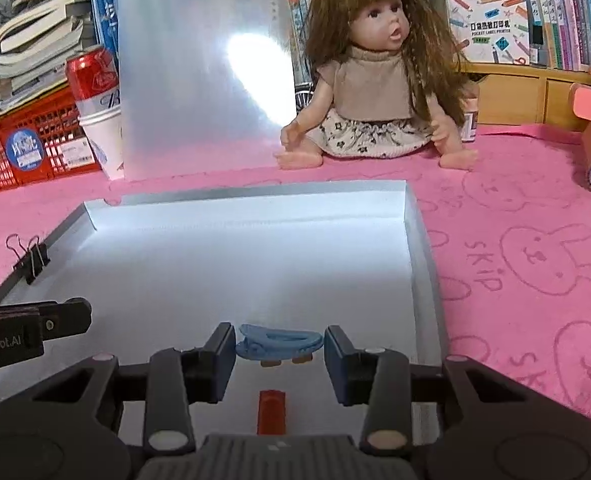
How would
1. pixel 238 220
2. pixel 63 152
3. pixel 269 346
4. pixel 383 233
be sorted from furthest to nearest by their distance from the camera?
pixel 63 152, pixel 238 220, pixel 383 233, pixel 269 346

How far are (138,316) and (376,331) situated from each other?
153 mm

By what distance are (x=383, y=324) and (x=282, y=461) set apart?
0.531 feet

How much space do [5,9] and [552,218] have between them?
0.88 metres

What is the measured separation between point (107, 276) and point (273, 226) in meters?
0.14

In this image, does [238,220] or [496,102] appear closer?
[238,220]

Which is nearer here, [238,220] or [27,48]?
[238,220]

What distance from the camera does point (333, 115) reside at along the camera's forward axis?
424 millimetres

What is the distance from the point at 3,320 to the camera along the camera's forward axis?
0.11 m

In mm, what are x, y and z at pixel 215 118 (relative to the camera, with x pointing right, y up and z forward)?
(-97, 149, 436)

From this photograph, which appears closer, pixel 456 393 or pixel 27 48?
pixel 456 393

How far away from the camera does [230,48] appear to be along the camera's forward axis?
1.375 ft

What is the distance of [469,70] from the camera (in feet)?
1.34

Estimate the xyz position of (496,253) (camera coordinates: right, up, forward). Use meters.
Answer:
(0.148, -0.010, 0.247)

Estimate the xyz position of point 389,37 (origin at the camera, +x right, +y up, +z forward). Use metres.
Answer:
(0.098, 0.206, 0.336)

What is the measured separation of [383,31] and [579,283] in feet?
0.96

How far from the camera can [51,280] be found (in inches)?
10.85

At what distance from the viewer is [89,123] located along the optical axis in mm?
419

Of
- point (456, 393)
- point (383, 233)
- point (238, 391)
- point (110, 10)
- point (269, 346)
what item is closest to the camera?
point (456, 393)

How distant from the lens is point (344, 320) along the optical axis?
21.1 cm

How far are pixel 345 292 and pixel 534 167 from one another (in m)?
0.29

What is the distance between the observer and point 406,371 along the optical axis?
0.08 m

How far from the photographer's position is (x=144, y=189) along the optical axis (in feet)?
1.41
